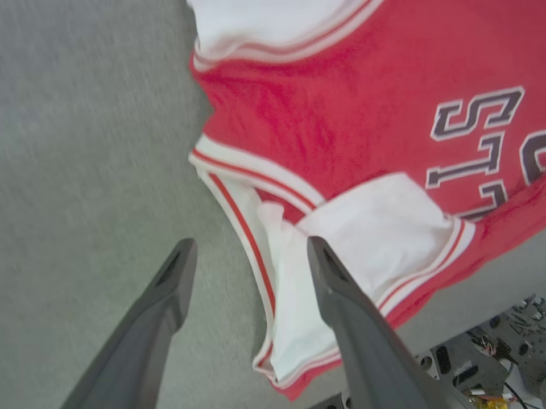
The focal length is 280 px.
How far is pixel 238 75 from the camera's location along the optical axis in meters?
0.146

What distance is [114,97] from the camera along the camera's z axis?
0.151 meters

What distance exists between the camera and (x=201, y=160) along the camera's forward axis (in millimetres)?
154

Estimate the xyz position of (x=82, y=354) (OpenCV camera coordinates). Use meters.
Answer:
(-0.123, 0.097, 0.169)

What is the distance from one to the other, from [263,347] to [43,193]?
0.168 m

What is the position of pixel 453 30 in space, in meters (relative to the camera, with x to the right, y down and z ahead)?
(0.115, -0.111, 0.175)

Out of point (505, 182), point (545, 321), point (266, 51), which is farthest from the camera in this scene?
point (545, 321)

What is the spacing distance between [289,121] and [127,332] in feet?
0.438

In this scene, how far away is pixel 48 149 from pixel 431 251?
0.239 metres

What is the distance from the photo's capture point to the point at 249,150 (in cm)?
15.7

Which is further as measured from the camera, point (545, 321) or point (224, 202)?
point (545, 321)

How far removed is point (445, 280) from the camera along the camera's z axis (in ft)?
0.621

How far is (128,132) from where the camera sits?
0.506ft

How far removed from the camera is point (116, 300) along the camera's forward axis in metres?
0.166

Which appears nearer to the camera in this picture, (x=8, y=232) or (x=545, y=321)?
(x=8, y=232)

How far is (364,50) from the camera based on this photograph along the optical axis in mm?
164

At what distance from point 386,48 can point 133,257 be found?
0.654 ft

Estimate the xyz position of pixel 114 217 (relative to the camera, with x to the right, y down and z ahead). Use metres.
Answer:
(-0.094, 0.008, 0.158)

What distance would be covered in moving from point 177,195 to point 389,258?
13.5 cm

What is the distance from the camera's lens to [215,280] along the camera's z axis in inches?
6.91

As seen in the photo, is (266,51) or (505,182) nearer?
(266,51)

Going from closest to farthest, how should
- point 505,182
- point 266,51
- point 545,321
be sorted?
point 266,51, point 505,182, point 545,321

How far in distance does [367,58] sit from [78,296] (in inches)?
8.95
